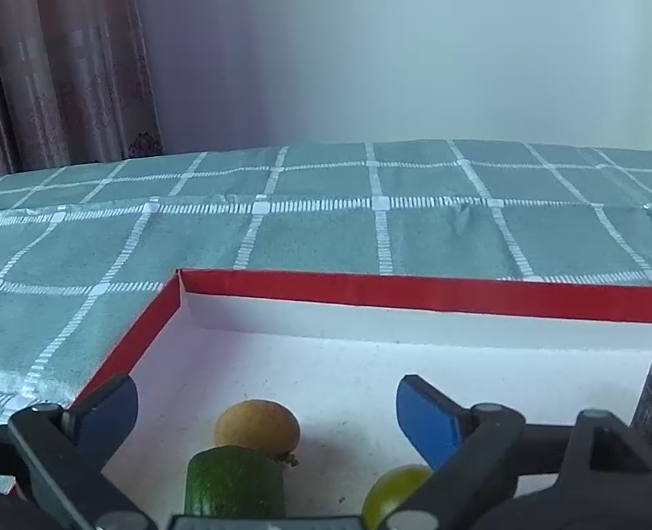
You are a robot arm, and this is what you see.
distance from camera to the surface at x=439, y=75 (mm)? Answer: 963
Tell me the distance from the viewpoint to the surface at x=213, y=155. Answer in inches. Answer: 20.4
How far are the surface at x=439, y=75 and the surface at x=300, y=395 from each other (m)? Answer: 0.912
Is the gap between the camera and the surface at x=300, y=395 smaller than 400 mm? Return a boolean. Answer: True
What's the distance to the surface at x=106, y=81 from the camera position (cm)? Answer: 101.9
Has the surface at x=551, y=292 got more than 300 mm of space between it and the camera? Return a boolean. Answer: False
